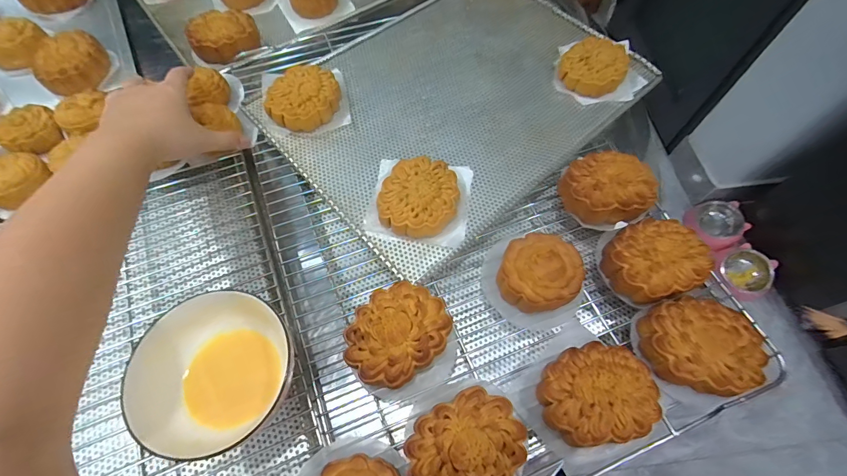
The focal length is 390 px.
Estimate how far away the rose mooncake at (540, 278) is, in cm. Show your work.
Endpoints: (496, 273), (585, 273)
True size ~ 8.0 cm
Apparent size = 585 - 496 = 89 px
Distance = focal length * true size / apparent size = 390 * 8.0 / 89 = 35.1 cm
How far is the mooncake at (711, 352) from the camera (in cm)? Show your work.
Endpoints: (638, 345), (764, 345)
True size ~ 10.4 cm
Apparent size = 764 - 638 = 126 px
Distance = focal length * true size / apparent size = 390 * 10.4 / 126 = 32.2 cm
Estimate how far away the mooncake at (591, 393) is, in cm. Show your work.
Endpoints: (535, 393), (660, 393)
True size ~ 9.8 cm
Apparent size = 660 - 535 = 125 px
Distance = focal length * true size / apparent size = 390 * 9.8 / 125 = 30.6 cm
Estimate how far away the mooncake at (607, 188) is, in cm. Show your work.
Endpoints: (557, 188), (658, 188)
True size ~ 10.4 cm
Apparent size = 658 - 557 = 101 px
Distance = focal length * true size / apparent size = 390 * 10.4 / 101 = 40.2 cm
